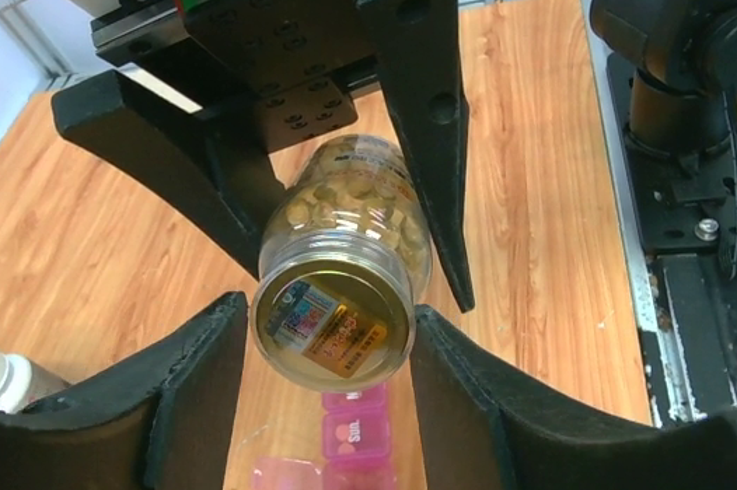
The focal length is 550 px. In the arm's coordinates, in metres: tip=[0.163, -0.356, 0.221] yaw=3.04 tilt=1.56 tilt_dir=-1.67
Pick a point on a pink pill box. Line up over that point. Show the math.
Pink pill box: pixel (356, 433)
Going straight down, the gripper lands at: (326, 309)
Error right in the picture ≈ -0.048 m (as if seen from straight overhead; perspective puts the point's pixel right of the landing spot)
Error up in the picture ≈ 0.034 m (as if seen from straight overhead; perspective puts the point's pixel below the landing spot)
Picture right, in the arm's axes = (cos(yaw), sin(yaw)) = (cos(3.04), sin(3.04)) = (-0.995, 0.101)
Picture up, in the arm's axes = (-sin(yaw), cos(yaw)) = (-0.101, -0.995)
Move = error right × picture right + error up × picture up = -0.048 × (-0.995, 0.101) + 0.034 × (-0.101, -0.995) = (0.044, -0.039) m
New position = tip + move = (0.163, -0.356) + (0.044, -0.039) = (0.207, -0.395) m
Length of the move = √(0.044² + (-0.039)²) = 0.059 m
Lined up before moving (within 0.02 m)? 0.059 ≥ 0.02, so no
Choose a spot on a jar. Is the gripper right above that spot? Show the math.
Jar: pixel (343, 258)
Going straight down, the gripper lands at: (326, 309)
Error right in the picture ≈ 0.013 m
Error up in the picture ≈ -0.004 m
Picture right, in the arm's axes = (cos(yaw), sin(yaw)) = (cos(3.04), sin(3.04)) = (-0.995, 0.101)
Picture up, in the arm's axes = (-sin(yaw), cos(yaw)) = (-0.101, -0.995)
Move = error right × picture right + error up × picture up = 0.013 × (-0.995, 0.101) + (-0.004) × (-0.101, -0.995) = (-0.013, 0.005) m
New position = tip + move = (0.163, -0.356) + (-0.013, 0.005) = (0.150, -0.351) m
Length of the move = √((-0.013)² + 0.005²) = 0.014 m
Lined up (within 0.02 m)? 0.014 < 0.02, so yes
